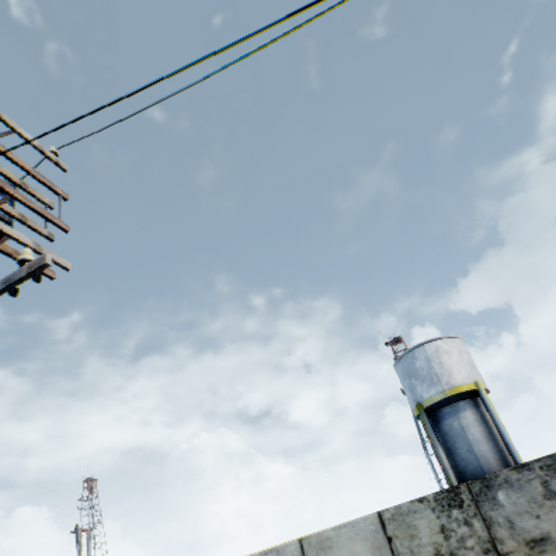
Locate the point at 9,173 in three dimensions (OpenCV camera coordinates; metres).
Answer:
(-3.54, -1.31, 6.15)

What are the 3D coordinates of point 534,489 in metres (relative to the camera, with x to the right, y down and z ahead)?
(3.15, 2.63, 5.23)

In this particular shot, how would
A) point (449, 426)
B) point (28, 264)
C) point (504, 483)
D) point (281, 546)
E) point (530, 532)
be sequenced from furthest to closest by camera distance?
point (449, 426), point (281, 546), point (504, 483), point (530, 532), point (28, 264)

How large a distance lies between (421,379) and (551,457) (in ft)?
62.2

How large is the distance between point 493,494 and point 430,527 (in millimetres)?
900

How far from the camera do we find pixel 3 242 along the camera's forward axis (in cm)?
511

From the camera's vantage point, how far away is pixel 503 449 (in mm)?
21073

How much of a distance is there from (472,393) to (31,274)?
2304 centimetres

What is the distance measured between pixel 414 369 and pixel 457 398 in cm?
259

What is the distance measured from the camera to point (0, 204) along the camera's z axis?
17.7 feet

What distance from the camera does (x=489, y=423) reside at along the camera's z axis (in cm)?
2188

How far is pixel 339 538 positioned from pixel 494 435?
19.0 m

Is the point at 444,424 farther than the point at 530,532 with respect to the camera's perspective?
Yes

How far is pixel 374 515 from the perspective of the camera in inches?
229

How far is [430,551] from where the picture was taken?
5347 mm

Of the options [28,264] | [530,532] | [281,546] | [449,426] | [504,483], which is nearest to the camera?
[28,264]

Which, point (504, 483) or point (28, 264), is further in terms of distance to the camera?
point (504, 483)

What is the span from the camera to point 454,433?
21.9m

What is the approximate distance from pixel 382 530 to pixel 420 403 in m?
18.9

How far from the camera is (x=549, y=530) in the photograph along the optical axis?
4.97 metres

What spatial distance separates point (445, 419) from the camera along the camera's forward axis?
22.4 meters

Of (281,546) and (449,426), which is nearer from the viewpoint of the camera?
(281,546)

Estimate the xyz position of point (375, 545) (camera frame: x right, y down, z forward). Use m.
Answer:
(1.31, 3.62, 5.62)
